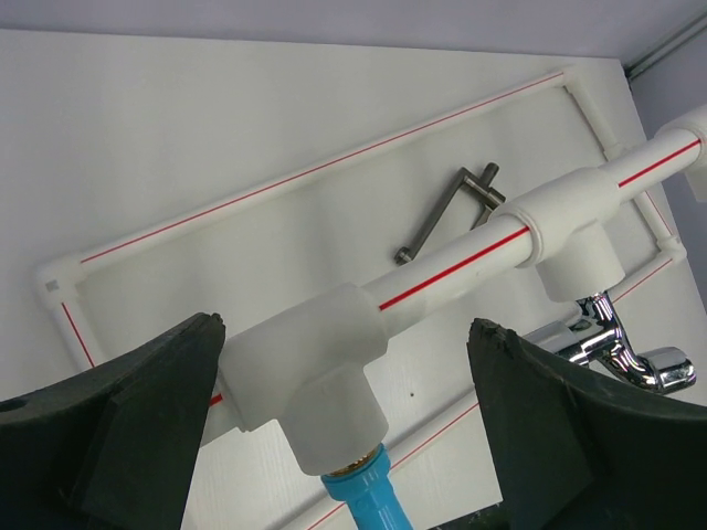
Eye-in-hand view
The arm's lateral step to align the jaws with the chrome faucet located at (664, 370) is 15 cm right.
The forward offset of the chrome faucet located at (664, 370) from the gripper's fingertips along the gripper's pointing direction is 1 cm.
